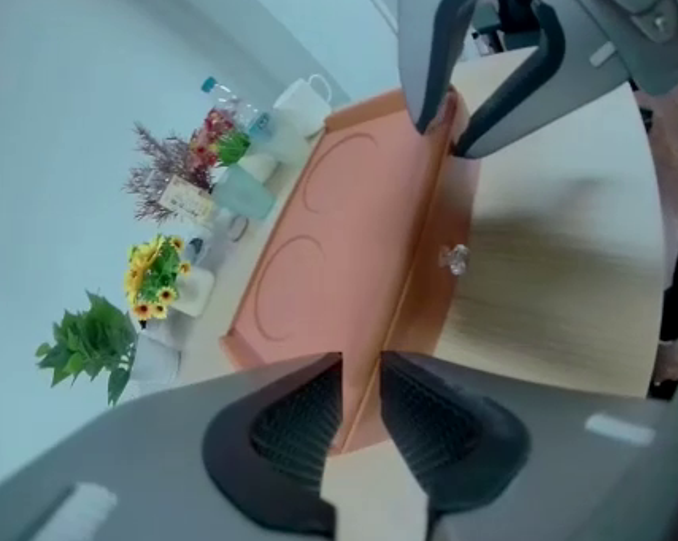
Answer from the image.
For this image, determine the depth of pixel x=567, y=129. I need it in cm. Digits only. -> 12.4
Find the distance between pixel x=294, y=38 and the camera. I need it in cm. Digits only. -> 56.9
At what distance from the camera does pixel x=547, y=222 appear, in cm? Digits only. -> 12.6
How far is pixel x=142, y=273 from where the picture was taken, in cm? Digits only. -> 37.9
Please identify which of pixel x=556, y=192 and pixel x=340, y=162 is nearest the camera. -> pixel x=556, y=192
How much distance lies between pixel x=142, y=273 and pixel x=547, y=222, point to point, in cm? Digits only. -> 56.2
